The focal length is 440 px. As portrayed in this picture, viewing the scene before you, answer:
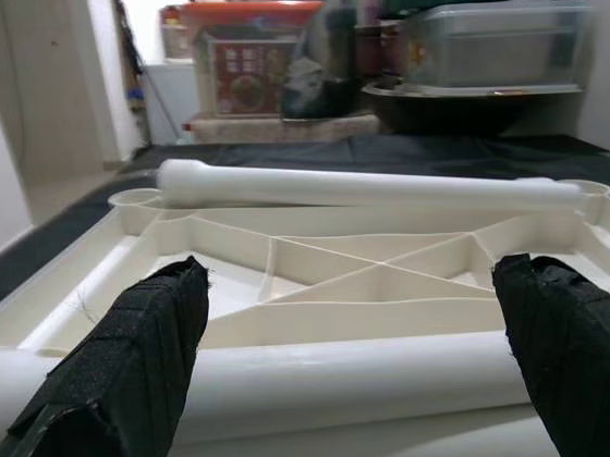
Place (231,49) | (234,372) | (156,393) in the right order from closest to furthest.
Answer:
(156,393), (234,372), (231,49)

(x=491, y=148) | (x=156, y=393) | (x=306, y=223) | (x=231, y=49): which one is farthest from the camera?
(x=231, y=49)

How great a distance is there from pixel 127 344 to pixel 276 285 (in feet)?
0.890

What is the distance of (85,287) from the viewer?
1.109 ft

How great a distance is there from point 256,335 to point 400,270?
0.110m

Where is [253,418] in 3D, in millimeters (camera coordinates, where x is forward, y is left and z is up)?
(157, 18, -67)

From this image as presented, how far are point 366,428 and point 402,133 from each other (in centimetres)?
80.8

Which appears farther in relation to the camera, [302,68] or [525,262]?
[302,68]

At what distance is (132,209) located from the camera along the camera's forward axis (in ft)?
1.469

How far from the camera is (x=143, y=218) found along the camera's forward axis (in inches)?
17.46

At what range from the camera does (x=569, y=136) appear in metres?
0.836

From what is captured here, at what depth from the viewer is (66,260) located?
0.344m

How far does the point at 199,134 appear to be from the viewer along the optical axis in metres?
1.169

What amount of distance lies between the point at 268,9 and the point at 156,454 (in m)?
1.165

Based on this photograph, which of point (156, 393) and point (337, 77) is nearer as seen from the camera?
point (156, 393)

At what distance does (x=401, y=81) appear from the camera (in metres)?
0.989

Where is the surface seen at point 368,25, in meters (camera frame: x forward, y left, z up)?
(1.165, -0.169, 0.537)

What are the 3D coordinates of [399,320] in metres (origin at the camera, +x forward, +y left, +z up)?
(0.258, -0.055, -0.054)

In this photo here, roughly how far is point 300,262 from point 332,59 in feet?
3.058

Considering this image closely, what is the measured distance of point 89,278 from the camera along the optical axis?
0.356 m

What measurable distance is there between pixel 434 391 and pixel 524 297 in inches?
3.47

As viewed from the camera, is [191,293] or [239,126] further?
[239,126]

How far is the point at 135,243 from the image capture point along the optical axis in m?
0.381
